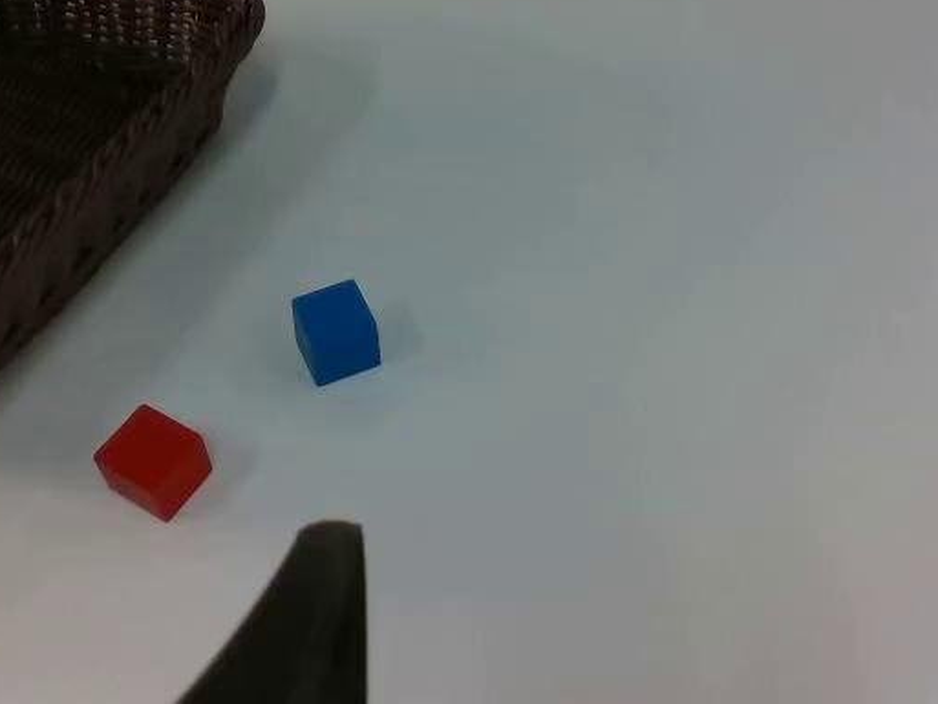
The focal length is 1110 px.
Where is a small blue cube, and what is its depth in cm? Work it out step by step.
Location: (335, 333)
Opposite edges: (321, 287), (351, 376)
Size in the image = sqrt((351 - 321)^2 + (376 - 287)^2) = 94 px
True size: about 4.0 cm
Depth = focal length * true size / size in the image = 1110 * 4.0 / 94 = 47.2 cm
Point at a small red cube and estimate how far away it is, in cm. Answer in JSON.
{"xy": [154, 459], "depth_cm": 42.3}
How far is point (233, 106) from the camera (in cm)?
59.3
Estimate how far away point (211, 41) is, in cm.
50.7
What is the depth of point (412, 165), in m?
0.560
